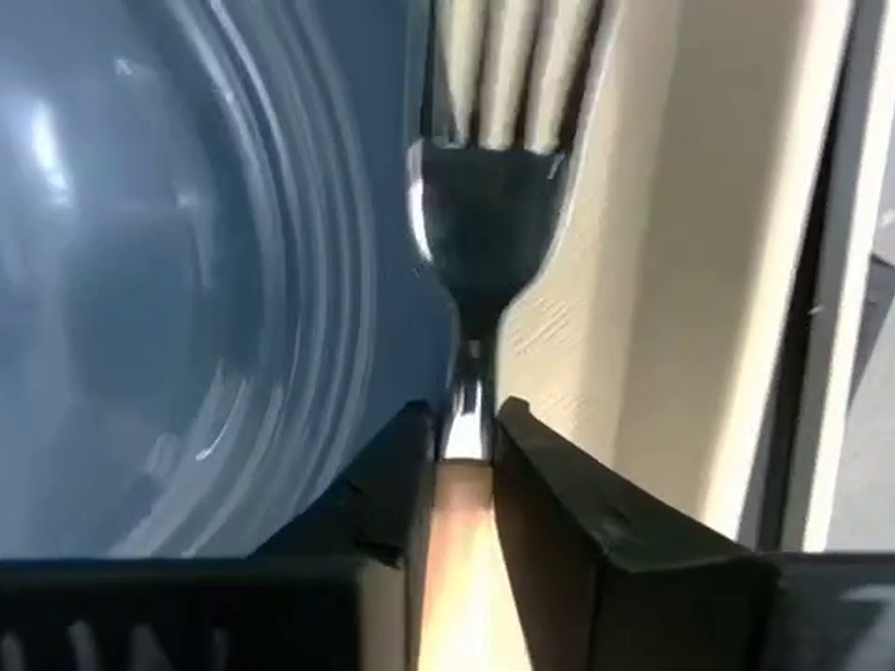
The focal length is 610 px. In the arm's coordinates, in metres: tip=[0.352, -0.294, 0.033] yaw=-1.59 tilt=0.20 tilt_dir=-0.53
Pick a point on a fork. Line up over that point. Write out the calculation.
Fork: pixel (487, 168)
Going straight down, the gripper lands at: (475, 438)
Error right in the image ≈ 0.000 m
Error up in the image ≈ 0.047 m
Image right, in the arm's axes = (cos(yaw), sin(yaw)) = (cos(-1.59), sin(-1.59)) = (-0.019, -1.000)
Image up, in the arm's axes = (-sin(yaw), cos(yaw)) = (1.000, -0.019)
Move = error right * image right + error up * image up = 0.000 * (-0.019, -1.000) + 0.047 * (1.000, -0.019) = (0.047, -0.001) m
Target = tip + move = (0.352, -0.294) + (0.047, -0.001) = (0.399, -0.295) m
Distance to move = sqrt(0.047^2 + (-0.001)^2) = 0.047 m
Lined up before moving (within 0.02 m)? 0.047 >= 0.02, so no
